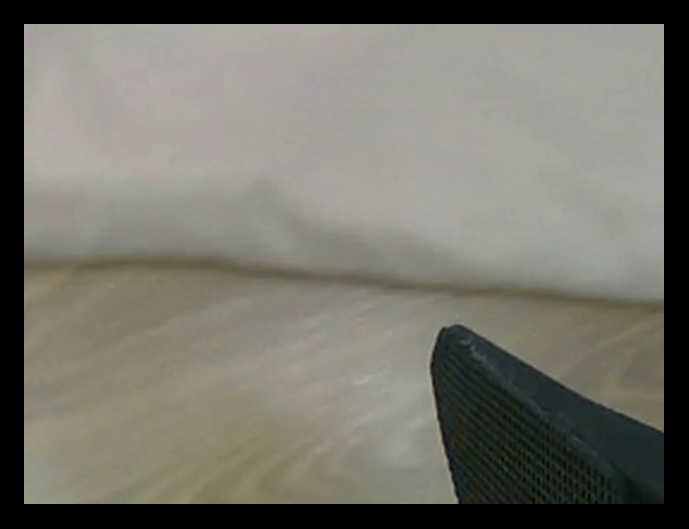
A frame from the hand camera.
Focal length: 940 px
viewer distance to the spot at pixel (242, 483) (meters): 0.302
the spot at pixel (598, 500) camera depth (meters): 0.097
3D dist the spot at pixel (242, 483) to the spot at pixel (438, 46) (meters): 0.152
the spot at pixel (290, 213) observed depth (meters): 0.281
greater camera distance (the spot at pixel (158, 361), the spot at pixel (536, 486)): spot at pixel (158, 361)
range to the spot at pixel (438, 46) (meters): 0.301
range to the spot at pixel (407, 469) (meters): 0.307
